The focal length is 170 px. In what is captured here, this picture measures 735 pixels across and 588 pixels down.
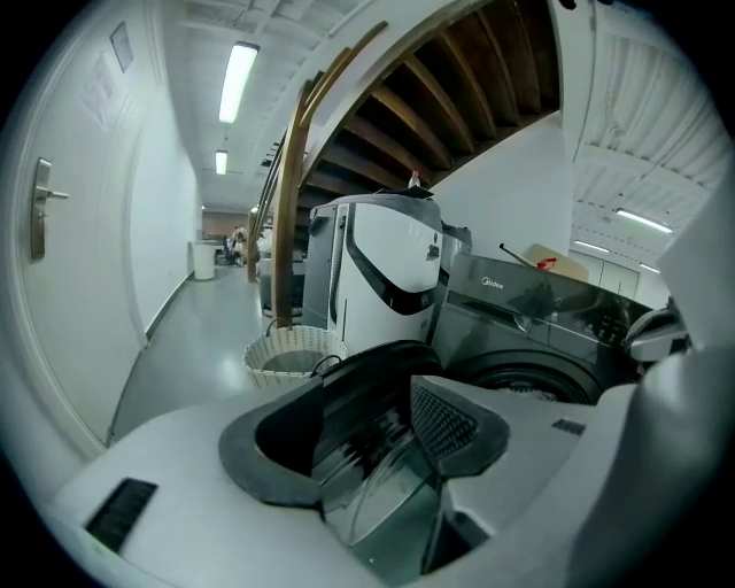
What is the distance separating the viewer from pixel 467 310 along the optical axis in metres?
0.363

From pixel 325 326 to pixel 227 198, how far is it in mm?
4555

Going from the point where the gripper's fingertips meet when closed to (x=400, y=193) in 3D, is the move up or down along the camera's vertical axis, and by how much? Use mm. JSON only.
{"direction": "up", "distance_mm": 501}

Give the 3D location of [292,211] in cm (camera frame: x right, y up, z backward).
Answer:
(-61.8, 65.6, -124.2)

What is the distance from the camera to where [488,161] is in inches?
47.57

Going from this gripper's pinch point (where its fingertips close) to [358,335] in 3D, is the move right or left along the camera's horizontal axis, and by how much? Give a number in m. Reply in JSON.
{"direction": "left", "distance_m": 0.055}

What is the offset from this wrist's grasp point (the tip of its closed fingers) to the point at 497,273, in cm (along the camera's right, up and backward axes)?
(25.5, 9.5, -19.9)

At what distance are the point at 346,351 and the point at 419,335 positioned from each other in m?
0.391

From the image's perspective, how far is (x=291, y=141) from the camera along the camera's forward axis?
104.8 centimetres

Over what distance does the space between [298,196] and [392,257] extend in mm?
1087

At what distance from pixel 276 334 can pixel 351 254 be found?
0.519m

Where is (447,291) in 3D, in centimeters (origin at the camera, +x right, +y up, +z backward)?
(18.9, 0.7, -40.2)

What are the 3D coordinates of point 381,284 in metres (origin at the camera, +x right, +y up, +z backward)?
(0.046, 0.038, -0.670)

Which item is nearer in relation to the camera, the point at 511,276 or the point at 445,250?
the point at 511,276

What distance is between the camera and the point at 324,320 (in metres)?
0.854

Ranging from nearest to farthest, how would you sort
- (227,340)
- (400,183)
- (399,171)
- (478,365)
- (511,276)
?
1. (511,276)
2. (478,365)
3. (227,340)
4. (399,171)
5. (400,183)

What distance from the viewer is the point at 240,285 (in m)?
2.518

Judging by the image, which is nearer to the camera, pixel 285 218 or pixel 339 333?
pixel 339 333

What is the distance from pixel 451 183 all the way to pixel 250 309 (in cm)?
258.0

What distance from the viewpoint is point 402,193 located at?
27.71 inches

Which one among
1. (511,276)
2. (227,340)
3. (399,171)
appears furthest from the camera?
(399,171)

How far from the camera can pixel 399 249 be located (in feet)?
2.128

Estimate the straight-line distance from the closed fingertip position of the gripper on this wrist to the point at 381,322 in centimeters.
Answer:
58.9

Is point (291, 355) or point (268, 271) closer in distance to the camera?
point (291, 355)

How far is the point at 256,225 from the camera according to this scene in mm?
2241

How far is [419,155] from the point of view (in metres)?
1.320

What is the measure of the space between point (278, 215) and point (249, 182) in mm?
3698
